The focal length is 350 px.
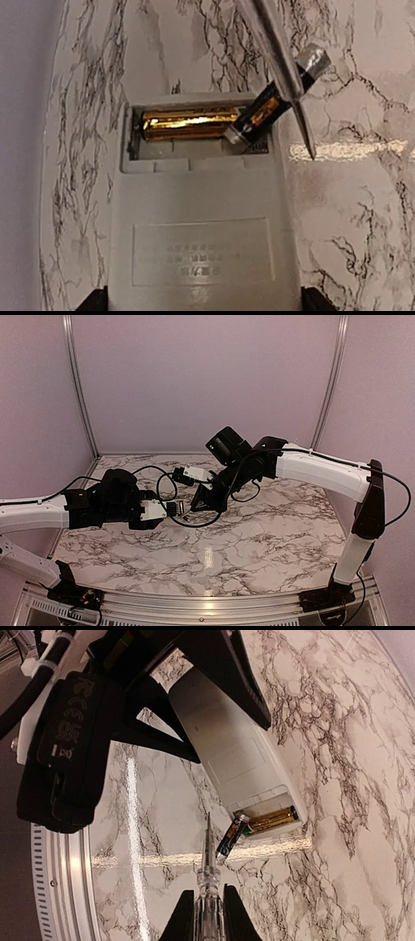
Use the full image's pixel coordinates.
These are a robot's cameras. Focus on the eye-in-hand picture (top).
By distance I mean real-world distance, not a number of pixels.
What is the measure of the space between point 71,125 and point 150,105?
399 mm

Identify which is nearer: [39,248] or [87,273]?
[87,273]

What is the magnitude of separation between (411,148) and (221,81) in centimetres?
17.0

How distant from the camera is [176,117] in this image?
119mm

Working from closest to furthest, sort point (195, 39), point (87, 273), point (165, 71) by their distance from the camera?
point (195, 39) → point (165, 71) → point (87, 273)

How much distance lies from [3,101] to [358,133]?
0.547m

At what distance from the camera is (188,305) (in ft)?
0.278

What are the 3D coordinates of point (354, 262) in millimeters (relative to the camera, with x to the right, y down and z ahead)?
(98, 74, 216)

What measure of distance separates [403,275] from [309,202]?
0.084 m

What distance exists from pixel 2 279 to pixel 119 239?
0.575 metres

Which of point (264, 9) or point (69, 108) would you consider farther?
point (69, 108)

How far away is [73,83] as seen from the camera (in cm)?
49.2

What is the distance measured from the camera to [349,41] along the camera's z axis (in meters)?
0.226

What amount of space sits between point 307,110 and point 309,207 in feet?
0.231

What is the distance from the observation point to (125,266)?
0.091m

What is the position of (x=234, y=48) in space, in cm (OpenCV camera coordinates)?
(2.4, -9.3, 29.5)

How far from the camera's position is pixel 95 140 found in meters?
0.431

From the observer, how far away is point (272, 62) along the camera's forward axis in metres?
0.078

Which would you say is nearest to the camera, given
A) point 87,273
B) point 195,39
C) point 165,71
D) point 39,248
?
point 195,39

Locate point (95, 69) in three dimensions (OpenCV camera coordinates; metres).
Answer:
(-0.151, -0.115, 0.449)

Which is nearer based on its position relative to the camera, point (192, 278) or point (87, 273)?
point (192, 278)

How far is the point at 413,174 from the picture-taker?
0.195 meters

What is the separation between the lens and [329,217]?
0.231 m
